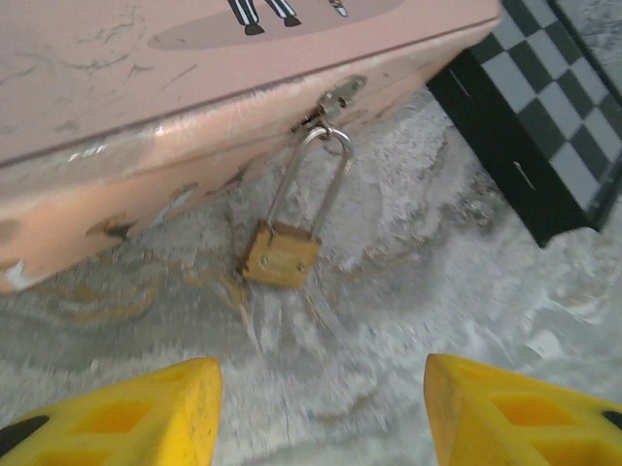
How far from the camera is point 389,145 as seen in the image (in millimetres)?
245

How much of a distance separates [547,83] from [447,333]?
211 mm

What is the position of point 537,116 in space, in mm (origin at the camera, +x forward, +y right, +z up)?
(264, 155, 82)

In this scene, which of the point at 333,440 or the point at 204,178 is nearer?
the point at 204,178

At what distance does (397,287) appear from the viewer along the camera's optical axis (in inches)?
8.37

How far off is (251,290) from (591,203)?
0.793ft

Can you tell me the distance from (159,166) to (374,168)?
6.01 inches

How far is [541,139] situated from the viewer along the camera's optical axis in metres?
0.257

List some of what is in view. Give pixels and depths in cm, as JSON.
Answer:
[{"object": "pink tin", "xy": [147, 127], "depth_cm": 8.5}]

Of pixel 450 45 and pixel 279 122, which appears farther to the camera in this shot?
pixel 450 45

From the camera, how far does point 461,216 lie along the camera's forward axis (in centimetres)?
25.6

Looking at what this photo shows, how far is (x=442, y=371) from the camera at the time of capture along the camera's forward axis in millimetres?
80

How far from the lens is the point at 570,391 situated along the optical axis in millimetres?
70

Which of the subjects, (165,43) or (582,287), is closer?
(165,43)

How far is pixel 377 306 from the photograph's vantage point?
0.664 feet

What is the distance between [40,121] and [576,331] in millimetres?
332

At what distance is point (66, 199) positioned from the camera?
0.290 ft

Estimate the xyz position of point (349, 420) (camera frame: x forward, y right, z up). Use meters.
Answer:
(0.175, 0.016, -0.087)
